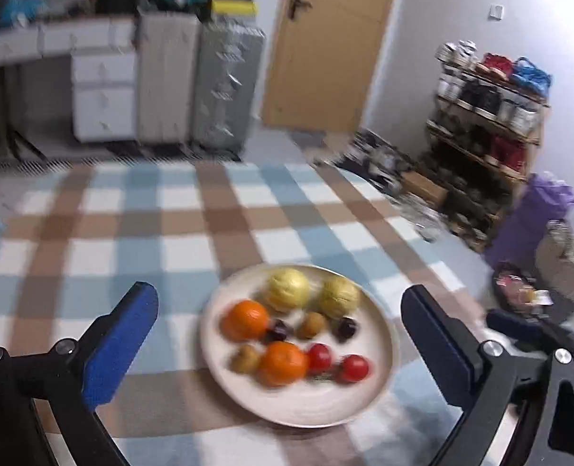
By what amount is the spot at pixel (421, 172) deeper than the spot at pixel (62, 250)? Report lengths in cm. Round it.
139 cm

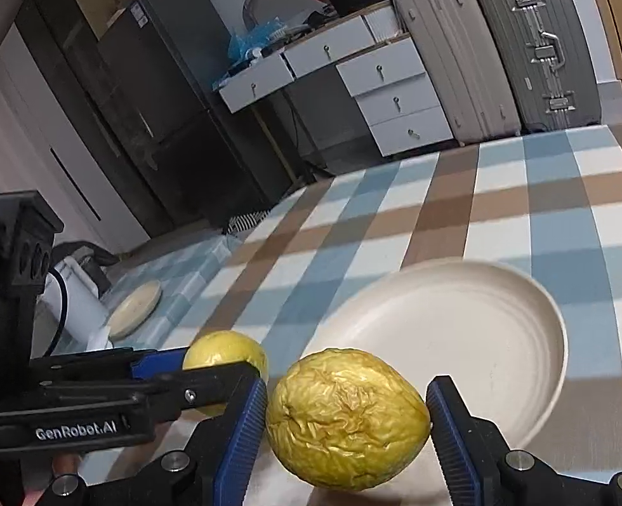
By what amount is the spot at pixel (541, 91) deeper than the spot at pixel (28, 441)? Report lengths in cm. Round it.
112 cm

